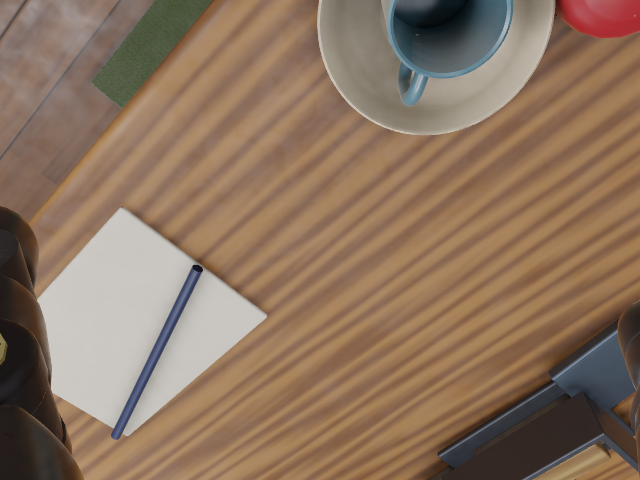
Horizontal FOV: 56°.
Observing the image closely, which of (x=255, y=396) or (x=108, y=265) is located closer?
(x=108, y=265)

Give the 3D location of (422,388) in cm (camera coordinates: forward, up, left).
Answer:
(70.2, -17.4, -12.0)

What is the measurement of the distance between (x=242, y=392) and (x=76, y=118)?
2.767 ft

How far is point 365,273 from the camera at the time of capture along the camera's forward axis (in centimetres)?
62.0

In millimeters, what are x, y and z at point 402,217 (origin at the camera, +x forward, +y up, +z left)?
(587, 22, -81)

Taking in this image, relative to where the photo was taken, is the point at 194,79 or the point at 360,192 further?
the point at 360,192

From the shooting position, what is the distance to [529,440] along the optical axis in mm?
658

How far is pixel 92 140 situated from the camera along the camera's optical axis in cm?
130.7

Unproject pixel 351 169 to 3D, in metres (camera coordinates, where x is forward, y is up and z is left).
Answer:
(0.561, 0.066, -0.030)

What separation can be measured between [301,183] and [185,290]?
0.16 metres

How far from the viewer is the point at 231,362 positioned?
2.236ft

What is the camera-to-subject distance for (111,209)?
58.2cm

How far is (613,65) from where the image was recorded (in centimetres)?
51.2

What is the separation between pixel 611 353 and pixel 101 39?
3.513 ft

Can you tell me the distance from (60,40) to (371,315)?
0.93 m

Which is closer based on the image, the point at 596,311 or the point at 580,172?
the point at 580,172

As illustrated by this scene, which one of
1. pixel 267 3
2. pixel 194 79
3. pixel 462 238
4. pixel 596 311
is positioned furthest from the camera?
pixel 596 311

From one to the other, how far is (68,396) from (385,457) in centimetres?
39.4

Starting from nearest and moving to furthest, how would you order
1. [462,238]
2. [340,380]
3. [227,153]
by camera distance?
[227,153]
[462,238]
[340,380]

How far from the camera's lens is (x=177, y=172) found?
562 millimetres

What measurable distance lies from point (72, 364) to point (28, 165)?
81.9 centimetres

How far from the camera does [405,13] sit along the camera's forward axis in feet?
1.56

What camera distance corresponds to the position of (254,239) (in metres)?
0.60
